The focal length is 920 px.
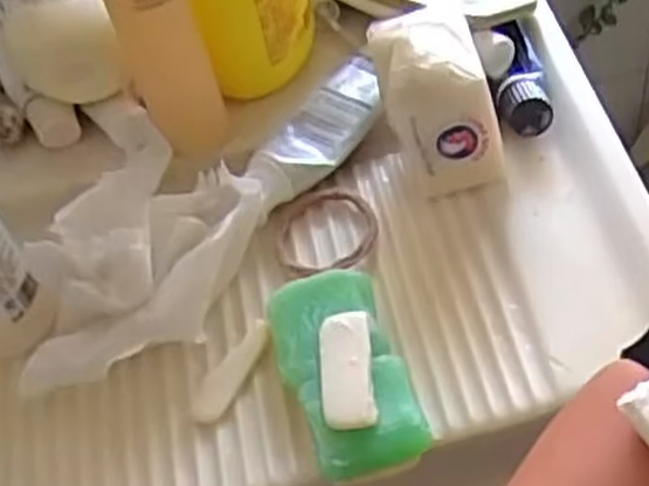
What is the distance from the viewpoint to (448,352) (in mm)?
441

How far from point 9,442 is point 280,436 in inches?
5.19

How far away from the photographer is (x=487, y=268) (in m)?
0.479

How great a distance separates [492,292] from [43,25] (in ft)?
0.933

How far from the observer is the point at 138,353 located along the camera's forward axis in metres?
0.461

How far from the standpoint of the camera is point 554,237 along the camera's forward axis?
0.486m

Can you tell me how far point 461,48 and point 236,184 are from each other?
13.7cm

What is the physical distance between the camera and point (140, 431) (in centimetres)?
44.5

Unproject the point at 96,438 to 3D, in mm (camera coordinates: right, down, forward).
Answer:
(-103, 92, 447)

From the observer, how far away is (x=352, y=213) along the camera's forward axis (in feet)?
1.703

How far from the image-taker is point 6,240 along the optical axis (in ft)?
1.568

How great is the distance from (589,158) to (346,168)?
5.52 inches

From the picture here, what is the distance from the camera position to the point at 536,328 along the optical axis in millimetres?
448

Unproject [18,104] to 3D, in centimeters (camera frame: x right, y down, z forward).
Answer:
(-17.1, -7.8, 58.0)

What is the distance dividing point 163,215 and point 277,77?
0.433ft

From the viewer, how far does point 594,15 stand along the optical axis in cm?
146.5

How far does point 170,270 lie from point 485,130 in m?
0.175

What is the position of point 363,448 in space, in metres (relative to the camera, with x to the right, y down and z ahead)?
(0.018, 0.090, 0.401)
